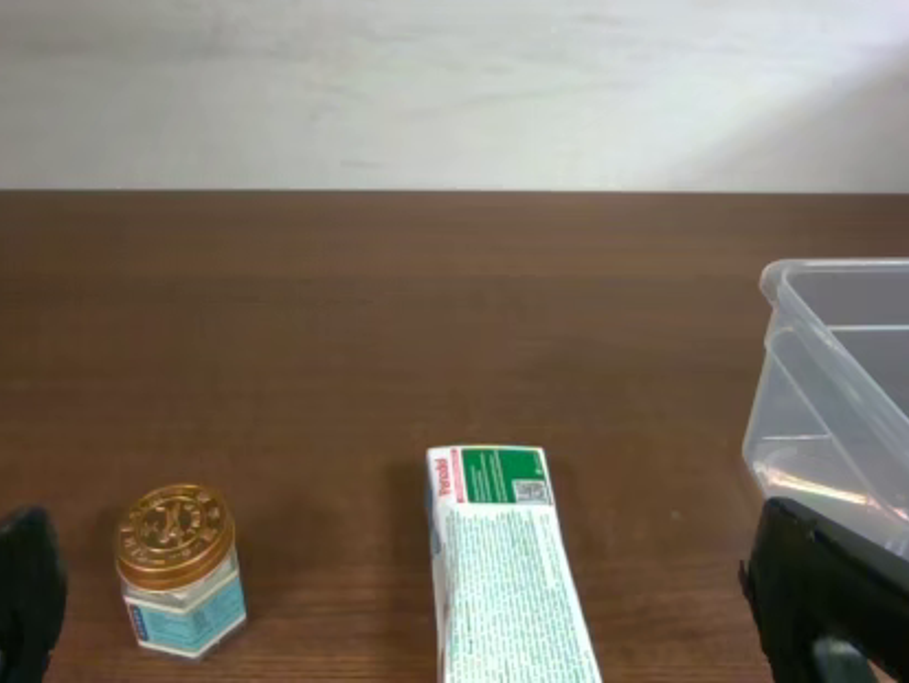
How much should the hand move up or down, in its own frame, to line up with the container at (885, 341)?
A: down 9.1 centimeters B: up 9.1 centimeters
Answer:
A
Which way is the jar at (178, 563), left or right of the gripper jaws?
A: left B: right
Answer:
A
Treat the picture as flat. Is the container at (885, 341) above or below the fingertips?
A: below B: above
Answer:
B
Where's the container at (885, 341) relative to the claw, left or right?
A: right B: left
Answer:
A
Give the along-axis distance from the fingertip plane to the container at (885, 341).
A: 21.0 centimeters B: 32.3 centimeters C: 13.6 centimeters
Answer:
A
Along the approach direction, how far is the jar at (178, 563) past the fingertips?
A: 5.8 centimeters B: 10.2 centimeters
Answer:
B
